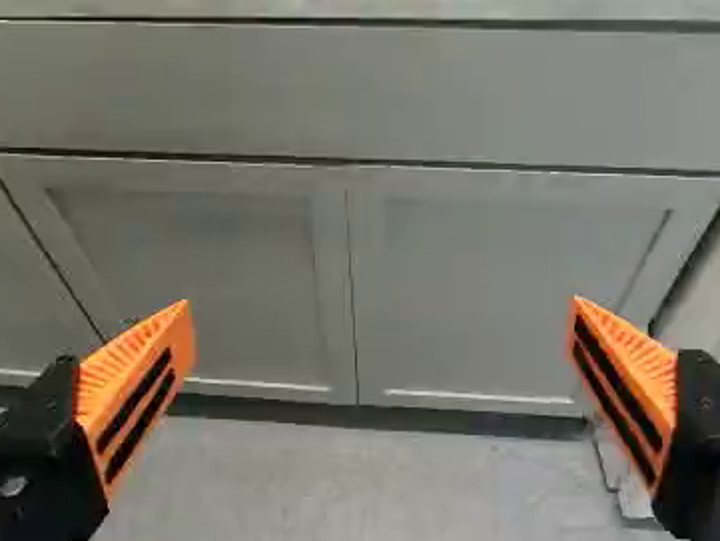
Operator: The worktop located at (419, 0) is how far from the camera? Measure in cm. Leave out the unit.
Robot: 40.6
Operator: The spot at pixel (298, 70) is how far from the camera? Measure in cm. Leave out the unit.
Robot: 46.7
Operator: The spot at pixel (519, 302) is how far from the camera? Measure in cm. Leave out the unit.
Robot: 70.3
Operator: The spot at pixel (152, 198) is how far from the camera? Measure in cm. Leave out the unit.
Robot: 62.2
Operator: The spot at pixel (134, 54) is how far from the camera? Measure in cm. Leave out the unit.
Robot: 47.0
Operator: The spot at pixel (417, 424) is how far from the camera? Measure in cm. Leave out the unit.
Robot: 99.4
